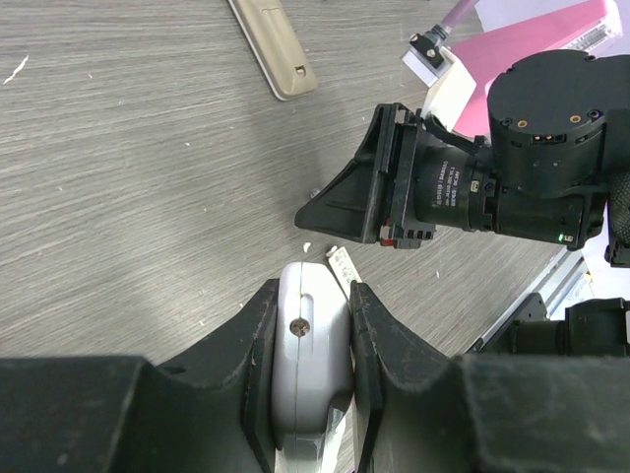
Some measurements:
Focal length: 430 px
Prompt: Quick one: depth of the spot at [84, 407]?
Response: The camera is 3 centimeters from the spot at [84, 407].

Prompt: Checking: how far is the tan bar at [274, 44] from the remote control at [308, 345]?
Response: 34 centimeters

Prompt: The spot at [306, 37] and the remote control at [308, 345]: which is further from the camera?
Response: The spot at [306, 37] sits farther back.

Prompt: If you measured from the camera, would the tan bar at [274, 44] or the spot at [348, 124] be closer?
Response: Looks like the tan bar at [274, 44].

